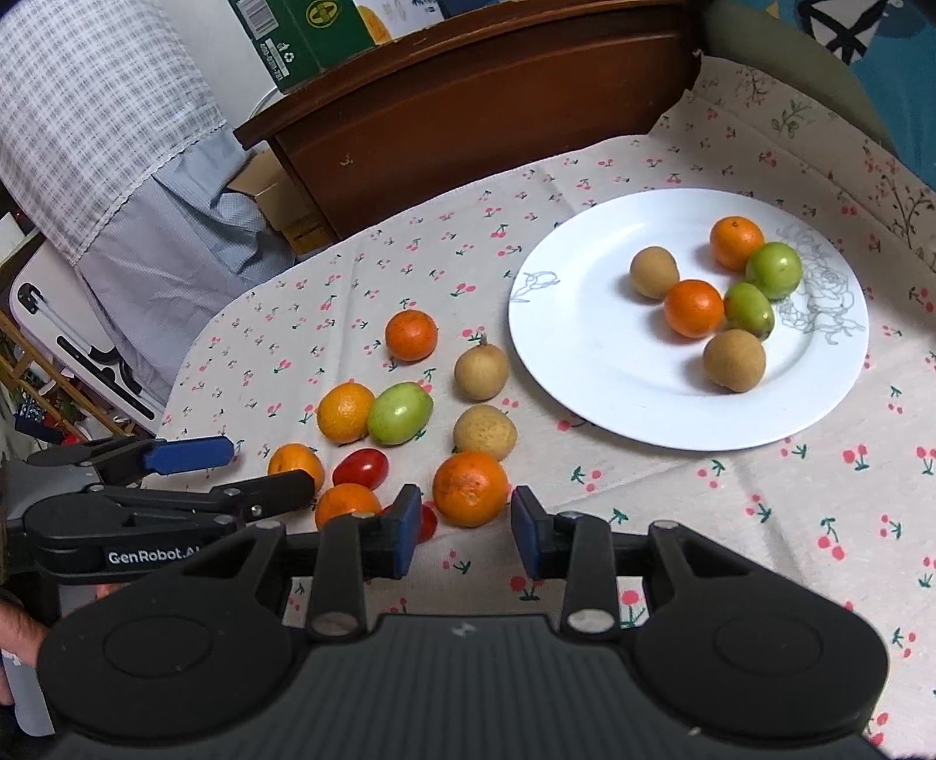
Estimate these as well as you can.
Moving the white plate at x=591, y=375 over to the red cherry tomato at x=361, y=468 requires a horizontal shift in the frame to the left.
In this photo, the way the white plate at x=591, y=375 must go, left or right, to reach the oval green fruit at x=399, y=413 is left.
